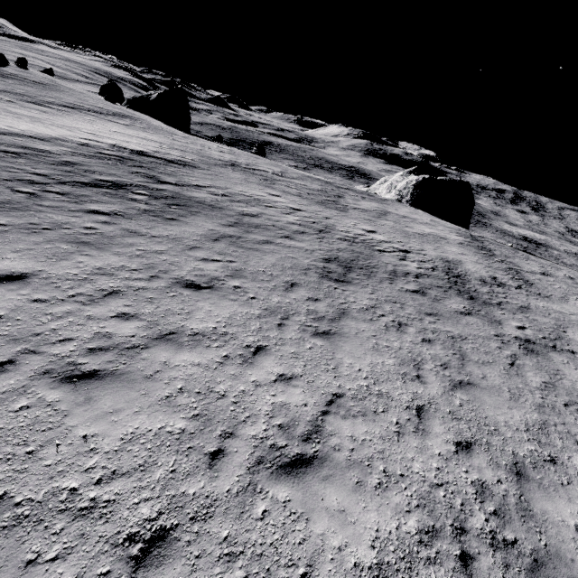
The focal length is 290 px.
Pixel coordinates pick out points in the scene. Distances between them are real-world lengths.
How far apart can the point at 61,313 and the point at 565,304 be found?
25.3m

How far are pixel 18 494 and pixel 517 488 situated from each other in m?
8.37

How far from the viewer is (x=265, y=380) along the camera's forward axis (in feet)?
21.1

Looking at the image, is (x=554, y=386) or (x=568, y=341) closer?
(x=554, y=386)

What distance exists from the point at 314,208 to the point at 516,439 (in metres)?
18.8

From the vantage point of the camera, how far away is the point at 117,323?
22.0 feet

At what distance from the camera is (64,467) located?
160 inches

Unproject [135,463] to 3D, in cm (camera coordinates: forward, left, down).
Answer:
(433, 229, 262)

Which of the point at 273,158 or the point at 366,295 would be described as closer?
the point at 366,295

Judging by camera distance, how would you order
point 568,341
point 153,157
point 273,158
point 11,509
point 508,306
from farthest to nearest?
point 273,158 → point 153,157 → point 508,306 → point 568,341 → point 11,509

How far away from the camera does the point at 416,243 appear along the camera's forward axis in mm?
21562

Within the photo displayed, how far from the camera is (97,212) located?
11461mm

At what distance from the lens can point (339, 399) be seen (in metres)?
6.52

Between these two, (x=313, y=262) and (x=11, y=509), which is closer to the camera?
(x=11, y=509)

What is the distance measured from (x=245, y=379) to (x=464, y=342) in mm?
8477

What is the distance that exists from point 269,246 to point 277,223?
373 centimetres

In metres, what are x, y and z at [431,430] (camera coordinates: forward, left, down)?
(6.46, -3.18, 3.16)

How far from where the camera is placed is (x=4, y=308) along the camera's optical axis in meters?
6.19

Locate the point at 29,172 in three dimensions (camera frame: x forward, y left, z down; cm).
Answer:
(1293, 1162, -519)

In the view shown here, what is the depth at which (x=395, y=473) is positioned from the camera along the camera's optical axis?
5312 millimetres

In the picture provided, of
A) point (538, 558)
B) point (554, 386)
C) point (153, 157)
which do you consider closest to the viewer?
point (538, 558)

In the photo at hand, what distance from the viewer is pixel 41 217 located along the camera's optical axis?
32.7ft

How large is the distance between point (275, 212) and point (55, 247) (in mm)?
12198
